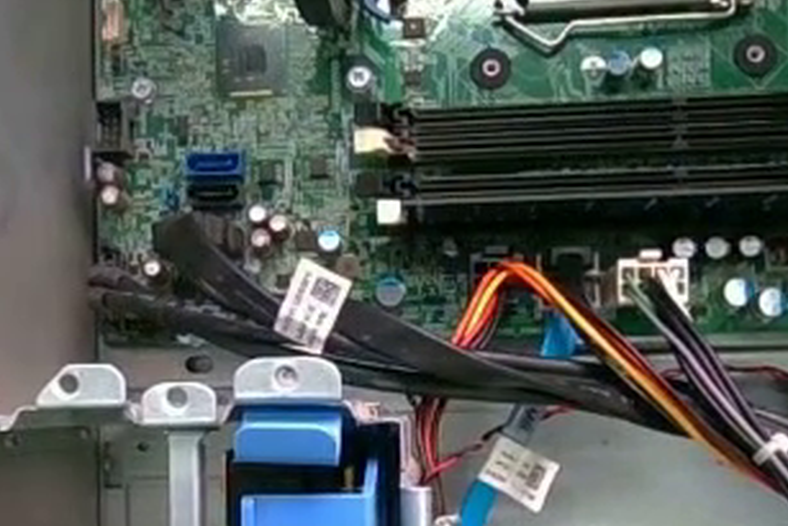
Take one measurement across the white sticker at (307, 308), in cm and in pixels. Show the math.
Actual size ≈ 1.8 cm
Opposite edges: (292, 340), (327, 271)
Size in pixels = √((327 - 292)² + (340 - 271)²) = 77 px
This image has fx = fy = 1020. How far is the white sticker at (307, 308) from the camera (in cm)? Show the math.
Depth = focal length × actual size / size in pixels = 1020 × 1.8 / 77 = 23.8 cm
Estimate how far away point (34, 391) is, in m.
0.256
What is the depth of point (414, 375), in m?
0.240
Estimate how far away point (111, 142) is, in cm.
30.8
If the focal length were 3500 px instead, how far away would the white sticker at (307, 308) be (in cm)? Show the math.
Depth = focal length × actual size / size in pixels = 3500 × 1.8 / 77 = 81.8 cm
